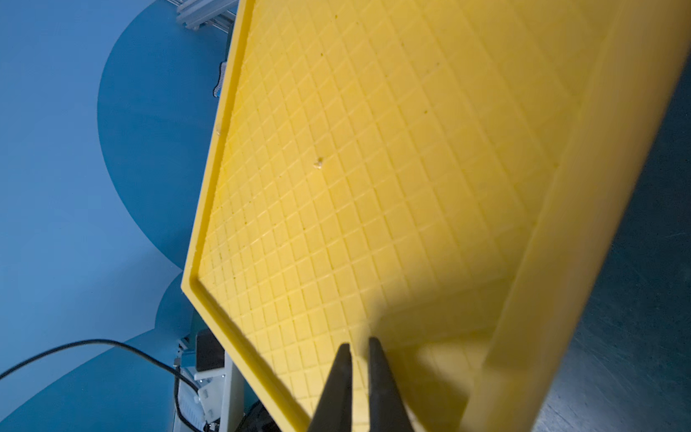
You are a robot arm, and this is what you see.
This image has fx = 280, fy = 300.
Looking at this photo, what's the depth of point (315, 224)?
121 millimeters
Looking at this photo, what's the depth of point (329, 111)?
117 millimeters
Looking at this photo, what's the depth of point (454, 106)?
82 millimeters
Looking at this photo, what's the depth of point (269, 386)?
135 millimeters
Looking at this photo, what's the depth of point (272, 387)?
135 millimeters
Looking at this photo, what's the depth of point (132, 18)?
532 millimeters
